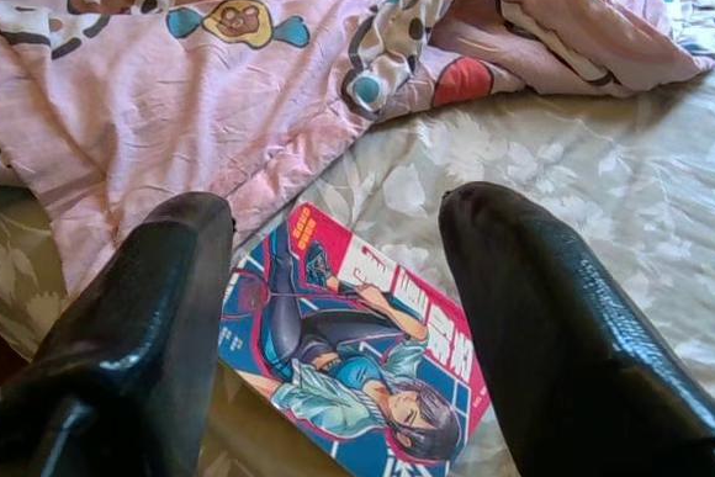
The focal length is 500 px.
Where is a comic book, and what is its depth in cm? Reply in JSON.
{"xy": [351, 345], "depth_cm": 34.6}
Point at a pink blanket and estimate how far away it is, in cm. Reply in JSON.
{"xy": [110, 88], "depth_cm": 41.1}
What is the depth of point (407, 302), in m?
0.368
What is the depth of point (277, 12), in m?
0.494
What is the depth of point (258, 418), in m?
0.333
